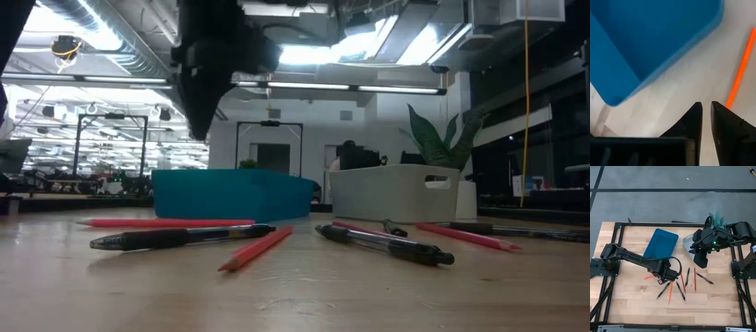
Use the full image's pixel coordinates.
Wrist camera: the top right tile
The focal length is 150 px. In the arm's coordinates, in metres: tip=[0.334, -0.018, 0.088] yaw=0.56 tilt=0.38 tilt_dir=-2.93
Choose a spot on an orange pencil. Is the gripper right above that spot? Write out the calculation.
Orange pencil: at (741, 68)
Where the gripper would land: (724, 83)
Error right in the image ~ 0.020 m
Error up in the image ~ 0.022 m
Image right, in the arm's axes = (cos(yaw), sin(yaw)) = (cos(0.56), sin(0.56)) = (0.847, 0.531)
Image up, in the arm's axes = (-sin(yaw), cos(yaw)) = (-0.531, 0.847)
Move = error right * image right + error up * image up = 0.020 * (0.847, 0.531) + 0.022 * (-0.531, 0.847) = (0.005, 0.029) m
New position = tip + move = (0.334, -0.018) + (0.005, 0.029) = (0.339, 0.011) m
Distance to move = sqrt(0.005**2 + 0.029**2) = 0.029 m
Lined up (within 0.02 m)? 0.029 >= 0.02, so no
